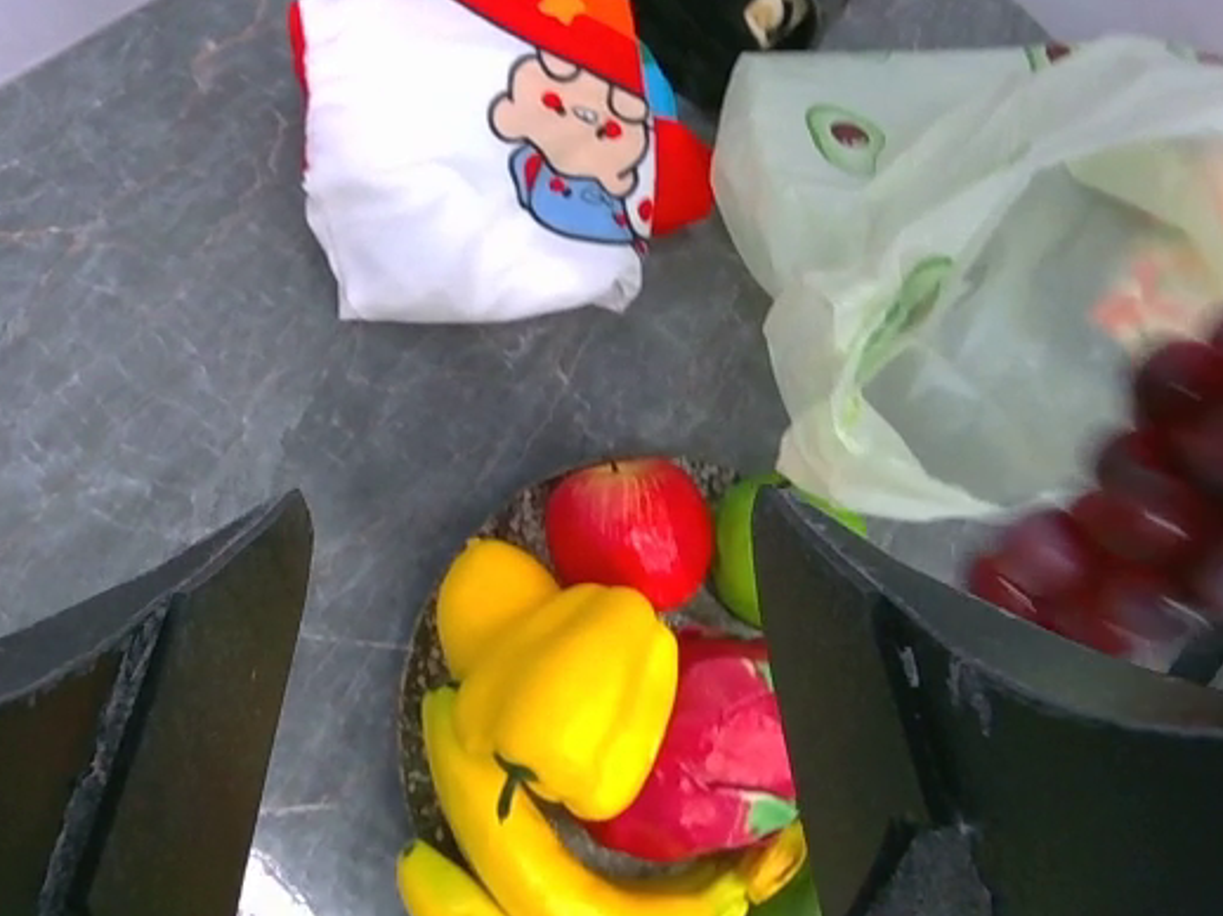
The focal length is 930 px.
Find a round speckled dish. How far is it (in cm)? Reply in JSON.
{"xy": [518, 522], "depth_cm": 47.5}
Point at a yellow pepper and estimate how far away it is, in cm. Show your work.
Location: (565, 699)
Edges: (566, 591), (566, 806)
Apparent span = 806 - 591 = 215 px
True span ~ 8.4 cm
Distance from the camera = focal length * true span / apparent span = 930 * 8.4 / 215 = 36.3 cm
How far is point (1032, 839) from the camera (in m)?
0.066
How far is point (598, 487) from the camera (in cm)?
43.4
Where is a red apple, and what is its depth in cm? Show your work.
Location: (629, 522)
Edges: (546, 534), (711, 534)
Apparent span = 711 - 546 = 165 px
True span ~ 7.9 cm
Distance from the camera = focal length * true span / apparent span = 930 * 7.9 / 165 = 44.5 cm
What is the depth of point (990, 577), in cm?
21.1
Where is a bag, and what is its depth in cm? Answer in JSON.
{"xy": [976, 230], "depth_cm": 35.2}
